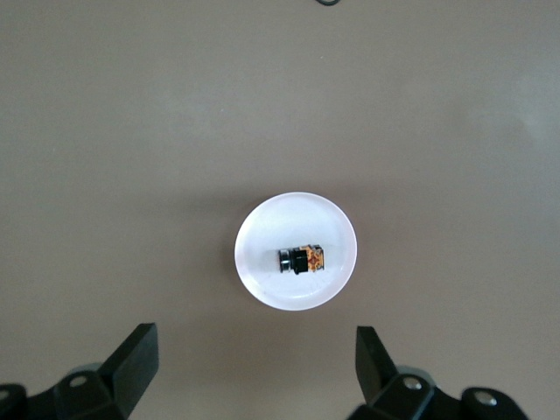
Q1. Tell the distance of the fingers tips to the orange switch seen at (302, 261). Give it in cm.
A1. 33.6 centimetres

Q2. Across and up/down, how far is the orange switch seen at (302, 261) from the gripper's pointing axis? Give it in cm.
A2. right by 4.3 centimetres; down by 5.2 centimetres

